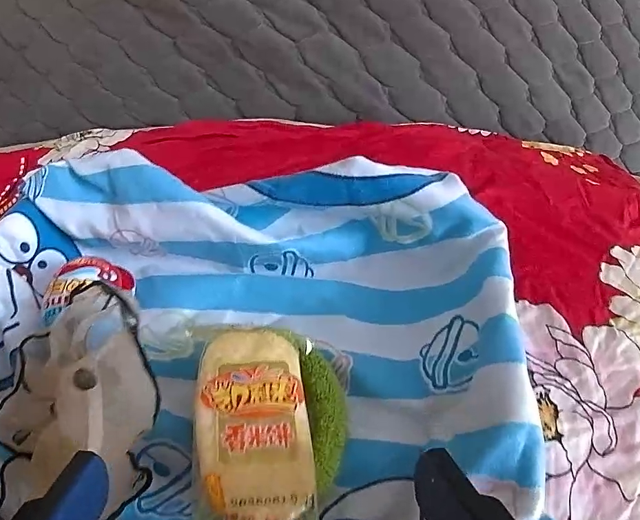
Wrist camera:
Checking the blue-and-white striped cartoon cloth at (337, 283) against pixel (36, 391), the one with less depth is pixel (36, 391).
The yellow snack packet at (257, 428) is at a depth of 5 inches.
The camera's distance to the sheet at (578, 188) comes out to 12 inches.
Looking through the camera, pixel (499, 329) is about 6 inches away.
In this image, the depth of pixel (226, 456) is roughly 5 inches.
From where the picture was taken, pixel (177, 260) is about 9 inches away.
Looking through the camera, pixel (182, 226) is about 9 inches away.
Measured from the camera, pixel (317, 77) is 17 inches away.
